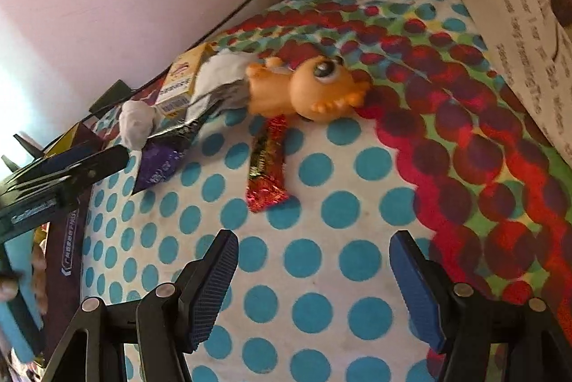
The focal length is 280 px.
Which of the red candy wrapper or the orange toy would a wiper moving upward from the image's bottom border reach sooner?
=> The red candy wrapper.
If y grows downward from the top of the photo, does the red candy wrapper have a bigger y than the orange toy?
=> Yes.
